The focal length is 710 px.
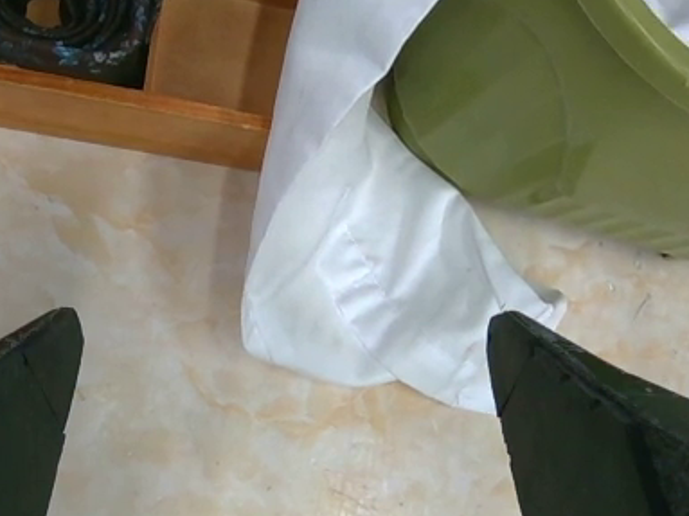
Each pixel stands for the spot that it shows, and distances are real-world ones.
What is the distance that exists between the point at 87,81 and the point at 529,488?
210mm

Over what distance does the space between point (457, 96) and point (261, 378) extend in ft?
0.482

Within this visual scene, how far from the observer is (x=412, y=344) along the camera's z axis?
313mm

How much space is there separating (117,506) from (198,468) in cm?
3.5

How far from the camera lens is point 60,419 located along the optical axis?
13.5 centimetres

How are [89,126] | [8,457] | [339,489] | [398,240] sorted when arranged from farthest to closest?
[398,240]
[339,489]
[89,126]
[8,457]

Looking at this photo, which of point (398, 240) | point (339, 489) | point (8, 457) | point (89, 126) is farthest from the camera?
point (398, 240)

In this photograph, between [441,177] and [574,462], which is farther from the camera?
[441,177]

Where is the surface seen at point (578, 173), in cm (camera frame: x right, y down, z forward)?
(9.0, -3.3, 27.9)

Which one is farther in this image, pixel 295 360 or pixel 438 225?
pixel 438 225

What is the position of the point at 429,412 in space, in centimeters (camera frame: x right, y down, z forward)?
(3.9, 7.3, 33.7)

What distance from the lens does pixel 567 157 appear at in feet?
0.883

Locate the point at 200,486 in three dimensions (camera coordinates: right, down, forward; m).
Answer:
(-0.060, 0.095, 0.291)

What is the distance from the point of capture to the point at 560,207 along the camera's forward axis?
0.320m

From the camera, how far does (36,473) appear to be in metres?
0.121

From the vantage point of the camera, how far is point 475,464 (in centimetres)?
34.1

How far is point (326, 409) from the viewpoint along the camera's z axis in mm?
318

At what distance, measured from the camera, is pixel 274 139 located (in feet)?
0.832

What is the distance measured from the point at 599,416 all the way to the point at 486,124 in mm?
202

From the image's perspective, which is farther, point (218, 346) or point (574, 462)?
point (218, 346)

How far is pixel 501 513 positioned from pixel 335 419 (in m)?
0.093

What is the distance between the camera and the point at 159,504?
0.283m
